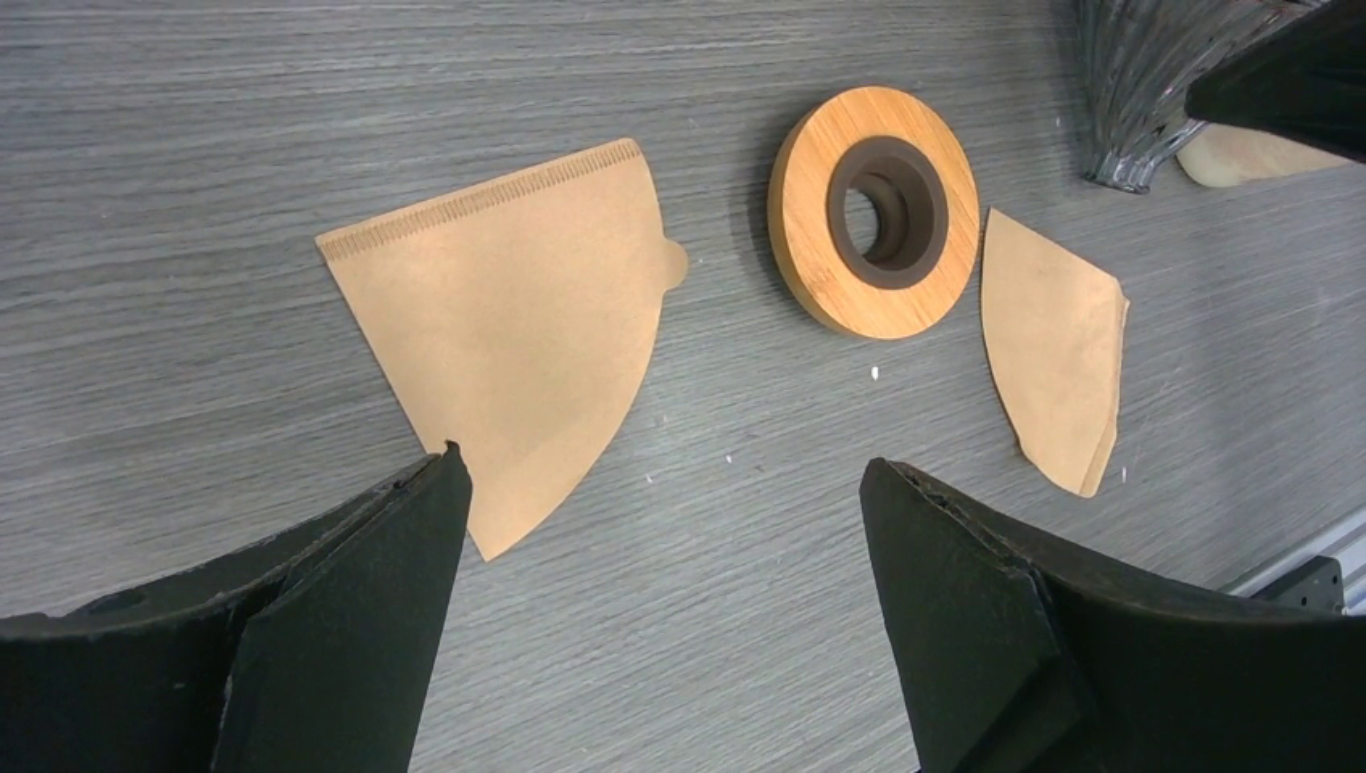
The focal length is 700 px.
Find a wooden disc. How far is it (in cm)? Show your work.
Position in the image: (880, 293)
Opposite edges: (873, 87), (873, 337)
Size in pixels = 337 - 87 = 250 px
True size: about 9.8 cm
Distance from the camera = focal length * true size / size in pixels = 700 * 9.8 / 250 = 27.4 cm
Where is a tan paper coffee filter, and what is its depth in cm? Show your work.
Position in the image: (505, 281)
Opposite edges: (399, 400), (685, 257)
Size in pixels = sqrt((685 - 399)^2 + (400 - 257)^2) = 320 px
True size: about 11.2 cm
Distance from the camera = focal length * true size / size in pixels = 700 * 11.2 / 320 = 24.5 cm
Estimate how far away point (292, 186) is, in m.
0.211
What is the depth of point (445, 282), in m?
0.229
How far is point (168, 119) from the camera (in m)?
0.197
